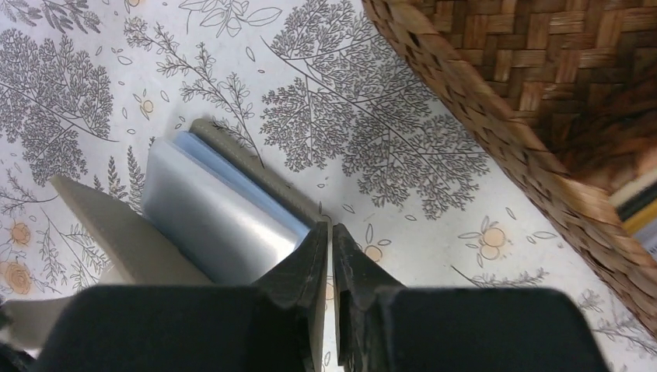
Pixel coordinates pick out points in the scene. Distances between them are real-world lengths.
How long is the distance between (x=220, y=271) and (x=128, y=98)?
0.12 meters

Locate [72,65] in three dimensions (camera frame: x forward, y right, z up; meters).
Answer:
(0.220, -0.167, 0.079)

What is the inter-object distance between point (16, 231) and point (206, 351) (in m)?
0.33

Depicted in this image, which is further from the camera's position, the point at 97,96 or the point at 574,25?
the point at 97,96

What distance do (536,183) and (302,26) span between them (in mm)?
134

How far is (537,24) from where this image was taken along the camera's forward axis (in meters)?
0.14

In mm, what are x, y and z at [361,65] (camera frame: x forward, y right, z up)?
(168, 16, 60)

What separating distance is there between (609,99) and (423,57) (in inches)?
3.75

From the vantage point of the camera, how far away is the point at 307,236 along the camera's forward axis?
0.12 m

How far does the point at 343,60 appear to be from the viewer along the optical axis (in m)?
0.17

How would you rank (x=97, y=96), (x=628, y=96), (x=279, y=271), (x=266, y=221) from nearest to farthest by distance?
(x=279, y=271), (x=628, y=96), (x=266, y=221), (x=97, y=96)

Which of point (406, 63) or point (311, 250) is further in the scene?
point (406, 63)

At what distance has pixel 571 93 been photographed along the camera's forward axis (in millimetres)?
143

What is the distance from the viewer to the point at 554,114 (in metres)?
0.14

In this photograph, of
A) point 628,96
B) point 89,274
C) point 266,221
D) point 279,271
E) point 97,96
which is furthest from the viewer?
point 89,274

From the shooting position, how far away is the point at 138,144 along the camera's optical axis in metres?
0.21

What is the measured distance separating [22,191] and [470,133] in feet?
1.02

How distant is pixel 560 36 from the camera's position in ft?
0.46

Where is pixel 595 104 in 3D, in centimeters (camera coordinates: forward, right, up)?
(14.1, 11.3, 3.5)

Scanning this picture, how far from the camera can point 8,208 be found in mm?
258

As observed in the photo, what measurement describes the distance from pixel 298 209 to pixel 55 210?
191 mm

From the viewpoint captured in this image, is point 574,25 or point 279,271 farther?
point 574,25

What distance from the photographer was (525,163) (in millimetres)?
97
